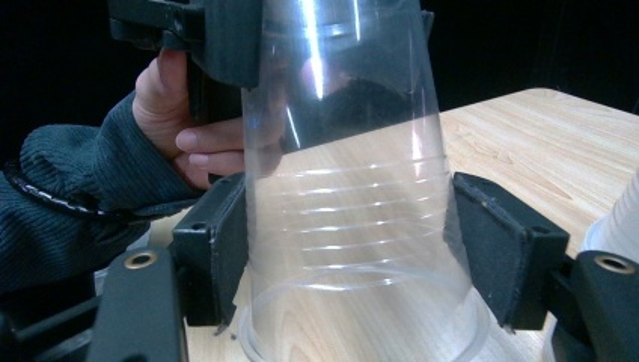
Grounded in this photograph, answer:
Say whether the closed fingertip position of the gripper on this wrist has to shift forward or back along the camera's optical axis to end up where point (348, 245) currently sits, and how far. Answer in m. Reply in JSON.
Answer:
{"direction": "back", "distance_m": 0.032}

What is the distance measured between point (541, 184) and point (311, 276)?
0.332 m

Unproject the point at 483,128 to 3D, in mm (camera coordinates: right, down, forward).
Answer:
(220, -69, 437)

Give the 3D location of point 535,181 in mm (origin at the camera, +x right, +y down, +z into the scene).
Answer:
(219, 1, 329)

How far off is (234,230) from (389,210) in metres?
0.038

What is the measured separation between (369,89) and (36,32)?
2.981 ft

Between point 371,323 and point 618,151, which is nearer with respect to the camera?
point 371,323

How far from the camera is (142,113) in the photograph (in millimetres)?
178

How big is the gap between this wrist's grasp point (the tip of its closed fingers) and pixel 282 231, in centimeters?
3.4

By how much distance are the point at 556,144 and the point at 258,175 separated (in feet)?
1.379

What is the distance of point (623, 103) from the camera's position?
4.041 ft

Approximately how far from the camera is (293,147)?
80mm

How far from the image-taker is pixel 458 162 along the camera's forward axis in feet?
1.249

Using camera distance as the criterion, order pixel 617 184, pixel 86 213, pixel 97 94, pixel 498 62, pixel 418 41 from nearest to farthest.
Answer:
pixel 418 41
pixel 86 213
pixel 617 184
pixel 97 94
pixel 498 62

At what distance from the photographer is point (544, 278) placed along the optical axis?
2.72 inches

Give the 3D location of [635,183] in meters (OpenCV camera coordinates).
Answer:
(0.124, 0.001, 0.127)

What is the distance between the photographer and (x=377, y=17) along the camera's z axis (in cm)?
7.4

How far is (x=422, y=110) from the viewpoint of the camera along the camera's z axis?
0.081 m

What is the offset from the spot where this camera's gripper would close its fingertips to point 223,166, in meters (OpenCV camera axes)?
(-0.060, -0.014, 0.063)

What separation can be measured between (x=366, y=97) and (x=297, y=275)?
4.6 centimetres

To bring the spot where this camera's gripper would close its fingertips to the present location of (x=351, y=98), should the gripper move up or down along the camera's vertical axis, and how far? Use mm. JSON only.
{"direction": "up", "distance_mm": 26}

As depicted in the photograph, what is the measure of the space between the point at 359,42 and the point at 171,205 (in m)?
0.179

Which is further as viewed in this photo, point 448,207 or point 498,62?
point 498,62

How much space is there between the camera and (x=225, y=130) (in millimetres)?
166

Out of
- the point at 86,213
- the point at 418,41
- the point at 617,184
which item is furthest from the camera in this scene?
the point at 617,184

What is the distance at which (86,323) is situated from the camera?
2.49 inches
